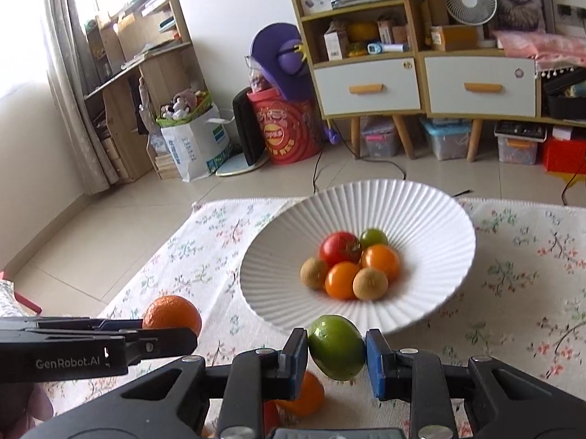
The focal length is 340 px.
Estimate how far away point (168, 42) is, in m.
1.277
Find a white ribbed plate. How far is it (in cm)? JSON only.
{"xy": [429, 230], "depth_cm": 29.6}
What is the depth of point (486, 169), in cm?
102.7
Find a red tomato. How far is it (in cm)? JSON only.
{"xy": [342, 246], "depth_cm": 28.6}
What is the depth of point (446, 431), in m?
0.057
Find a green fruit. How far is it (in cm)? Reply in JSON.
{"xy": [337, 348], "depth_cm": 12.8}
